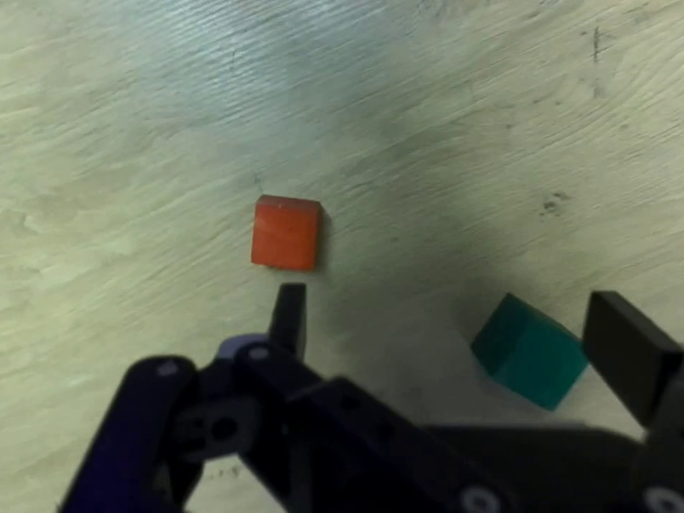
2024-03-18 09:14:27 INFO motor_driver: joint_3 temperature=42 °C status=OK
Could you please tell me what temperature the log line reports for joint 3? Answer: The log line reports a temperature of 42 °C for joint 3.
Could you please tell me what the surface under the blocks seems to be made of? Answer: It seems to be made of wood, or something with a wood-grain finish.
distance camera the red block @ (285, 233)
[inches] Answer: 12.7 inches
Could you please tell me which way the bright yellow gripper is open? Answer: The gripper isn't bright yellow; it is black or very dark.
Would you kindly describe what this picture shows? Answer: A dark robot gripper is seen over a pale wood-grain surface that holds a red-orange block and a teal green block.
